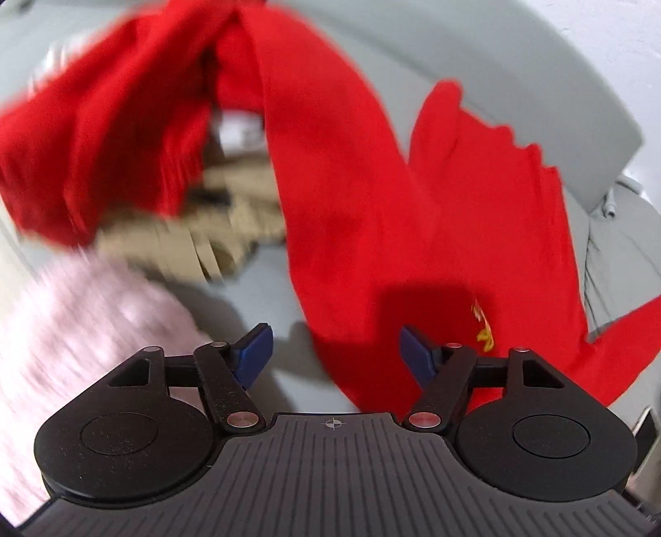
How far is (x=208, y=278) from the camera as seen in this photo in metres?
0.18

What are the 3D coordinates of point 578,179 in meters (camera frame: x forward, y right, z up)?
(0.504, 0.525, 0.178)

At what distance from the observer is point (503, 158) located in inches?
17.20

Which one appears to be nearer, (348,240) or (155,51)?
(155,51)

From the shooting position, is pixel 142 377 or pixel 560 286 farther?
pixel 560 286

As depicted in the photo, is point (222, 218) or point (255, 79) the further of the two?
point (222, 218)

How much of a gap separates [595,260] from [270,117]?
626mm

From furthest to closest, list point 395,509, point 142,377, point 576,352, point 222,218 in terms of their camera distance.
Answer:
point 576,352, point 222,218, point 142,377, point 395,509

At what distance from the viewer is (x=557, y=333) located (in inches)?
12.39

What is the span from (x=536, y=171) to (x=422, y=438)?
0.57m

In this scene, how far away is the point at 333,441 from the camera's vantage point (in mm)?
56

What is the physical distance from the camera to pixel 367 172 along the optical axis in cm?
21.9

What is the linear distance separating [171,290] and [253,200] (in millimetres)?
82

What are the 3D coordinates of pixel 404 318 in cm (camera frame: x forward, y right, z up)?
(21.6, 4.8, -4.1)

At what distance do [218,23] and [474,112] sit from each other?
512 mm

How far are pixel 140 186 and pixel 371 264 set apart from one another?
0.538 ft

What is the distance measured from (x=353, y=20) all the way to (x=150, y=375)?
0.65 meters

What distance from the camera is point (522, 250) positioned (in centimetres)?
35.9

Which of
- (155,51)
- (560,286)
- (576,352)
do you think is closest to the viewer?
(155,51)

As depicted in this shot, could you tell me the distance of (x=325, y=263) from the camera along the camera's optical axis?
0.21m

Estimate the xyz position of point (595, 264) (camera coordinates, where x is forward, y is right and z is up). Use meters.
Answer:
(0.448, 0.508, -0.007)

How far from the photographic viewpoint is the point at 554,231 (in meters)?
0.41

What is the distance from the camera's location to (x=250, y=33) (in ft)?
0.54
